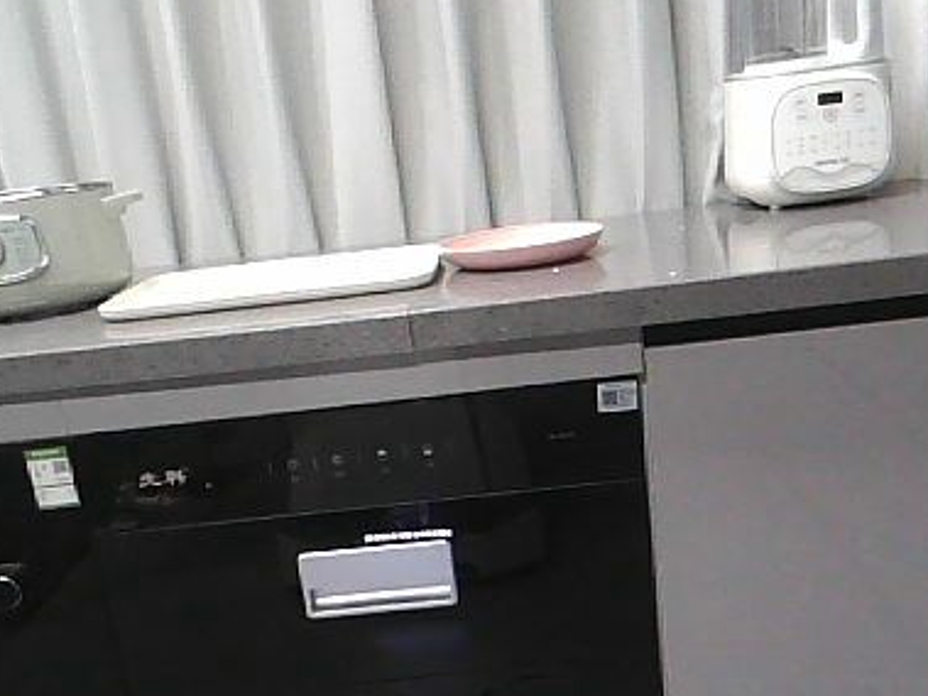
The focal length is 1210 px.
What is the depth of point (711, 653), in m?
1.324
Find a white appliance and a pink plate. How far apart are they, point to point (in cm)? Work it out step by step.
White appliance: at (811, 138), depth ≈ 153.2 cm
Pink plate: at (517, 248), depth ≈ 134.3 cm
Difference across the image ≈ 41.4 cm
Depth difference = 153.2 - 134.3 = 18.9 cm
Straight-line distance = sqrt(difference across the image^2 + depth difference^2) = sqrt(41.4^2 + 18.9^2) = 45.5 cm
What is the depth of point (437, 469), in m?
1.260
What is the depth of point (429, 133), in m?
1.758
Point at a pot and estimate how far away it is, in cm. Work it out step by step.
Position in the image: (11, 253)
Opposite edges: (9, 189), (23, 314)
Size in the image = sqrt((23 - 9)^2 + (314 - 189)^2) = 126 px
Actual size ≈ 14.7 cm
Distance from the camera = focal length * actual size / size in the image = 1210 * 14.7 / 126 = 141.2 cm
